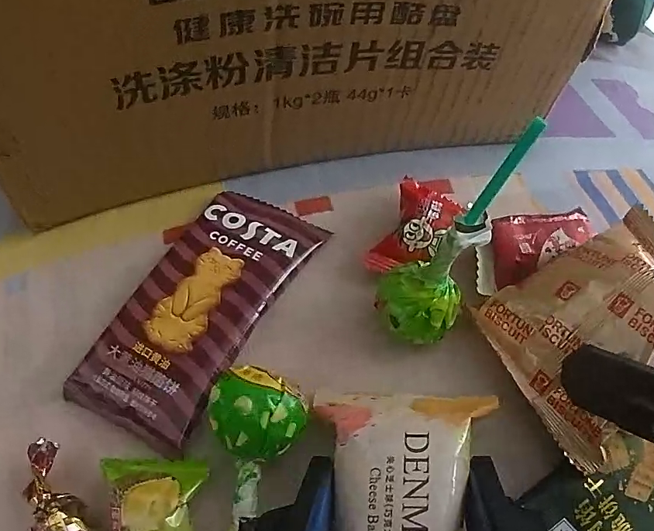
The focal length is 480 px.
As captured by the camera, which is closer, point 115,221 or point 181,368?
point 181,368

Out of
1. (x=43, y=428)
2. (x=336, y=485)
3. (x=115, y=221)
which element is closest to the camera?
(x=336, y=485)

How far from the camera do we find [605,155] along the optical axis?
0.713 feet

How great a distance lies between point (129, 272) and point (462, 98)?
14.0 cm

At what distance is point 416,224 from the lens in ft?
0.515

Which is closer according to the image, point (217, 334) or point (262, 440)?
point (262, 440)

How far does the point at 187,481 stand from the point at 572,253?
0.137m

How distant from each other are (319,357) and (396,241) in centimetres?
4.6

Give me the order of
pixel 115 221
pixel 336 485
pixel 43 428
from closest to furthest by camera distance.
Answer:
pixel 336 485
pixel 43 428
pixel 115 221

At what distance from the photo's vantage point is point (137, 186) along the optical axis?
0.555ft

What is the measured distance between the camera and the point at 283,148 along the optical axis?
6.99 inches

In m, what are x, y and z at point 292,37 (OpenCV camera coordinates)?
(-0.013, -0.071, 0.137)

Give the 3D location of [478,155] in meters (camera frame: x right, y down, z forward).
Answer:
(0.066, -0.051, 0.202)

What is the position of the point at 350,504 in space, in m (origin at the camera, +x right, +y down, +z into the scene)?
(0.004, 0.052, 0.095)

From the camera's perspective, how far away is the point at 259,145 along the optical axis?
0.173 m

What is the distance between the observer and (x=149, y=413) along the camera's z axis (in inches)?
4.80

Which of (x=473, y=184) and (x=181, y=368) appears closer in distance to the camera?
(x=181, y=368)

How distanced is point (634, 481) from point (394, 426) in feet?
0.262

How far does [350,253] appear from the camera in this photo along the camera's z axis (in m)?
0.166

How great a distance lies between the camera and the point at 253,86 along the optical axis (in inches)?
5.88

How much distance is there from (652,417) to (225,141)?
15.8cm

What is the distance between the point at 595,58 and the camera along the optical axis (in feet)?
0.944

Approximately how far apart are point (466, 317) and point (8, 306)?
6.56 inches
